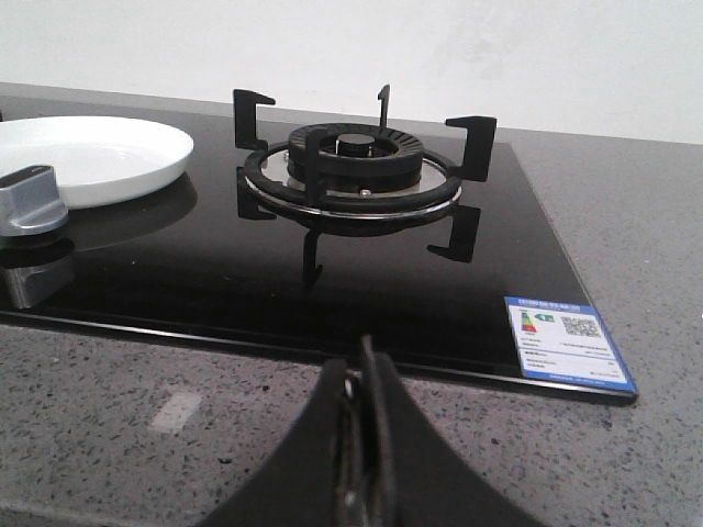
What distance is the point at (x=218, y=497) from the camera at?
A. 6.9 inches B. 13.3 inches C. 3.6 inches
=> A
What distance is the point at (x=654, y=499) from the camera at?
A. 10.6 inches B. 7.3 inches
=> B
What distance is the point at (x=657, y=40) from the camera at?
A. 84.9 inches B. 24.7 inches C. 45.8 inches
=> B
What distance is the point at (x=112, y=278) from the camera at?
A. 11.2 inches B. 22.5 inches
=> A
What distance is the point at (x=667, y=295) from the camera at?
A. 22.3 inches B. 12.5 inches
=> B
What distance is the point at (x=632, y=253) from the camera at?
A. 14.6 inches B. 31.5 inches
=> A
